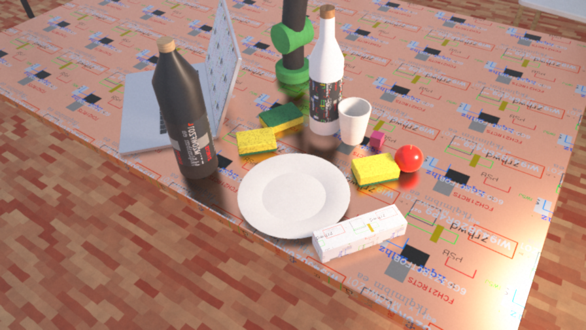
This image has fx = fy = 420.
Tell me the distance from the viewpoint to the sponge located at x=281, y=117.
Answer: 103.3cm
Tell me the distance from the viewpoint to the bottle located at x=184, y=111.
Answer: 80.5cm
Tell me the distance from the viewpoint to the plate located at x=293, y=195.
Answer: 88.4cm
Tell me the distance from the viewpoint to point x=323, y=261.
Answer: 76.7cm
